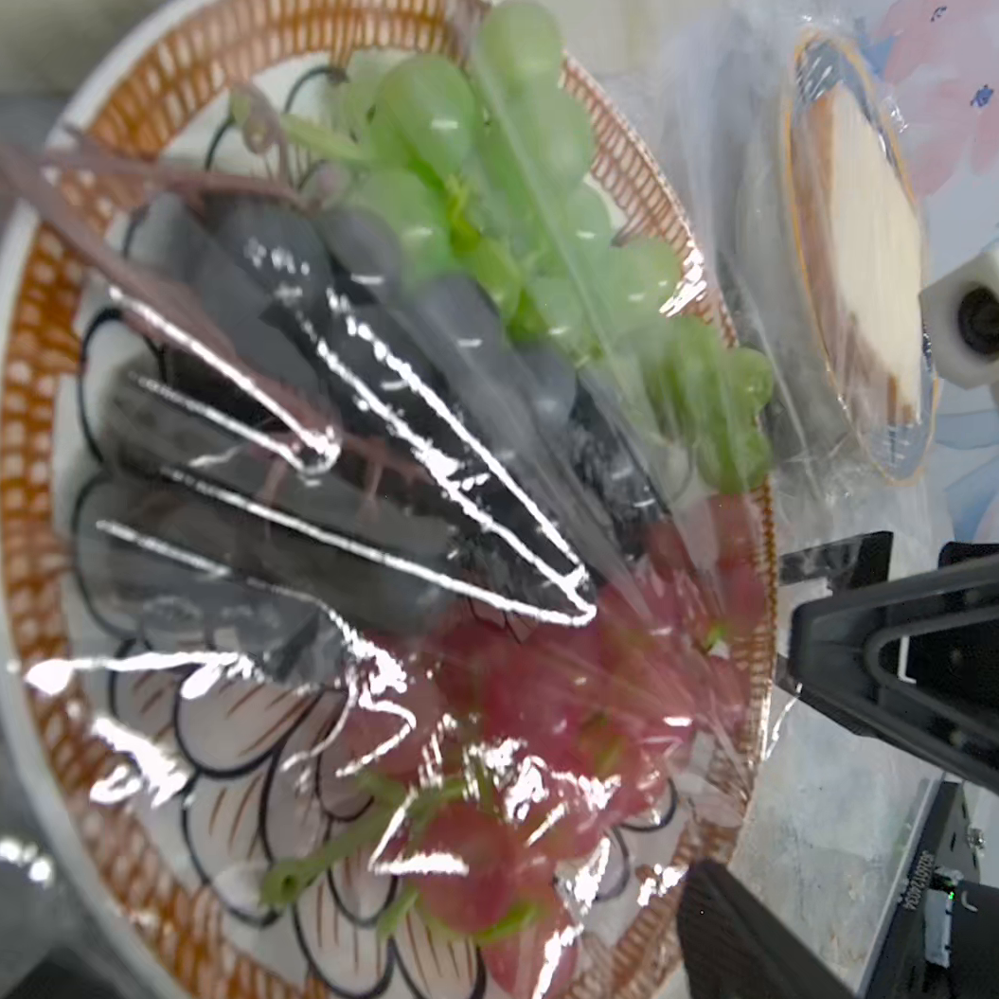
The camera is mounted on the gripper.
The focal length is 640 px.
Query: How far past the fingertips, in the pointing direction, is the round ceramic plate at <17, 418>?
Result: 8 millimeters.
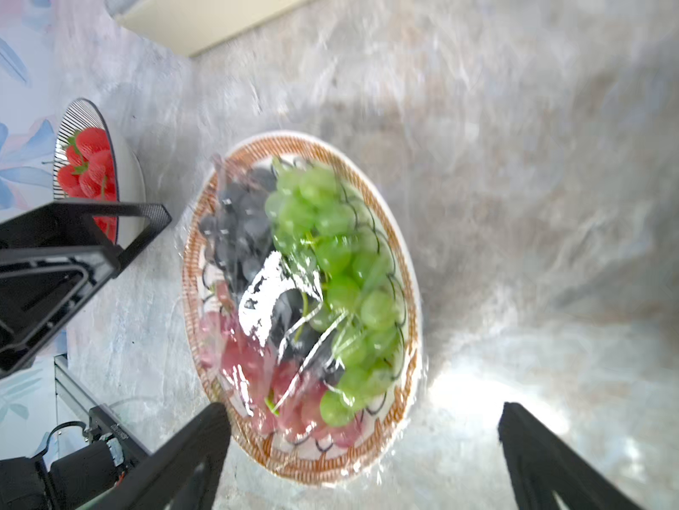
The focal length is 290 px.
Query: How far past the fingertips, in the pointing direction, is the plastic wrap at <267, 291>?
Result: 78 millimeters.
